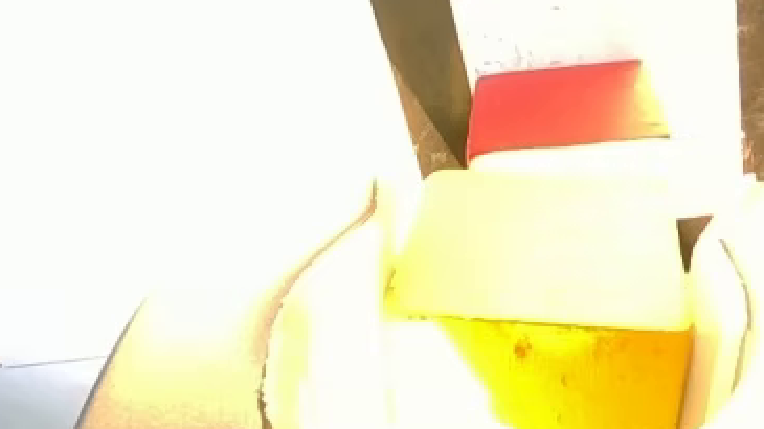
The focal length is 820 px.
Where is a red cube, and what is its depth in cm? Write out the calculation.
Position in the image: (562, 105)
Edges: (469, 118), (654, 96)
Size in pixels = √((654 − 469)² + (118 − 96)²) = 186 px
Real size ≈ 3.9 cm
Distance = focal length × real size / size in pixels = 820 × 3.9 / 186 = 17.2 cm
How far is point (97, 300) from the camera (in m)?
0.255
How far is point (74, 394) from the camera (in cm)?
28.3
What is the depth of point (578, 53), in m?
0.190
